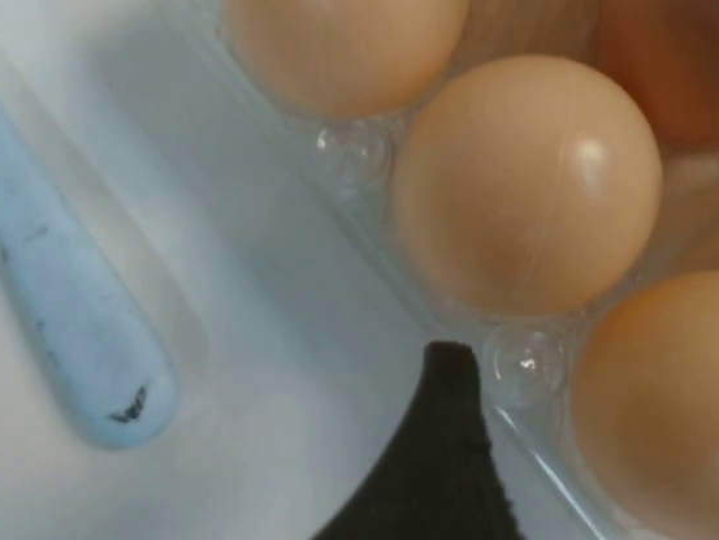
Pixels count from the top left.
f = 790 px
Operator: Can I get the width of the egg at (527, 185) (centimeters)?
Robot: 4.4 centimeters
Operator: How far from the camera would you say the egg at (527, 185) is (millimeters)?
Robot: 125 millimeters
